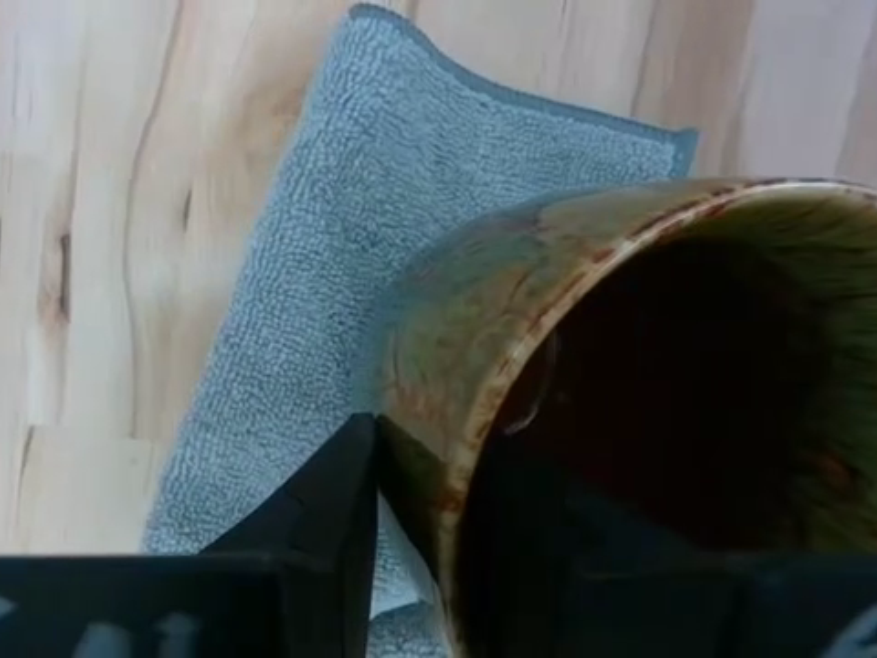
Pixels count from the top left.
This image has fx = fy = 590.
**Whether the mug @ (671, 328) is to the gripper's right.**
Yes

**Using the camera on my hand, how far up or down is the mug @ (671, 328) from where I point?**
Up by 0.5 cm

